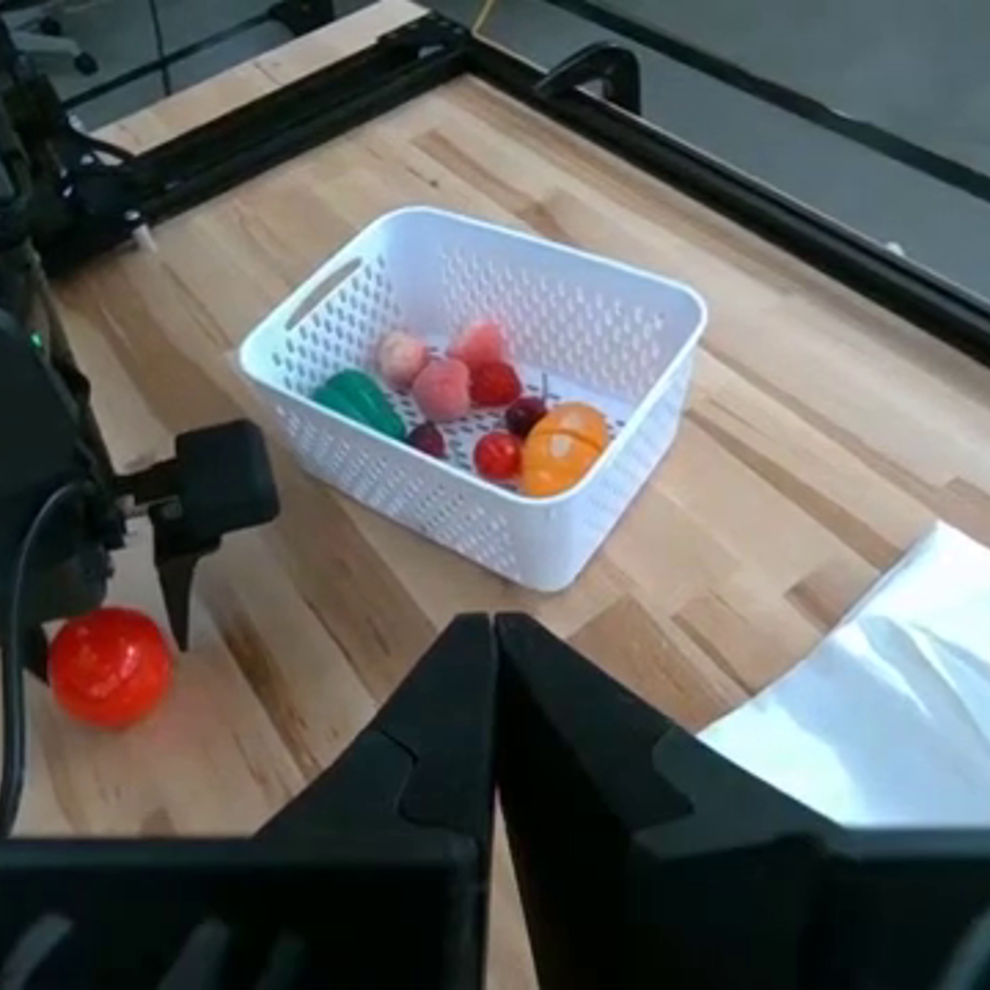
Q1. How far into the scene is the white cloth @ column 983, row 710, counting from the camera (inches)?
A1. It's roughly 12.8 inches from the lens.

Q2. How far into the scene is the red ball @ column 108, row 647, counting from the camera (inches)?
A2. It's roughly 15.5 inches from the lens.

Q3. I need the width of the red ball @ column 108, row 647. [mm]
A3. My estimate is 51 millimeters.

